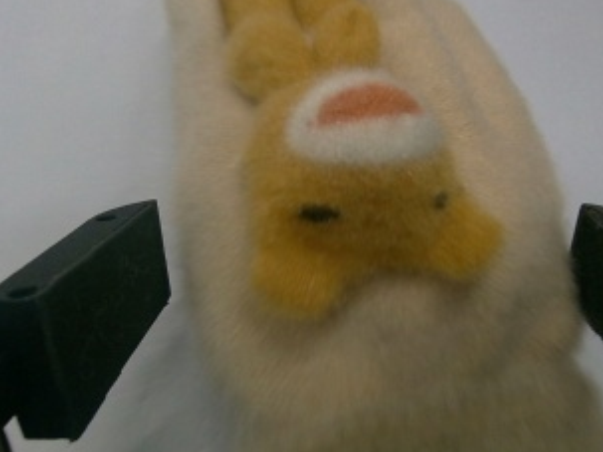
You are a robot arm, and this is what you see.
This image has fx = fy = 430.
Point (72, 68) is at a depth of 148 mm.
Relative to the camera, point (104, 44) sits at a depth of 152 mm.
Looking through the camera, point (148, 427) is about 112 mm away.
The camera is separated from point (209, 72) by 121 mm.
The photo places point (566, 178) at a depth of 131 mm.
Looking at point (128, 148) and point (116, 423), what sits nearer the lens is point (116, 423).
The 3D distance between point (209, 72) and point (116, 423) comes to 95 mm.
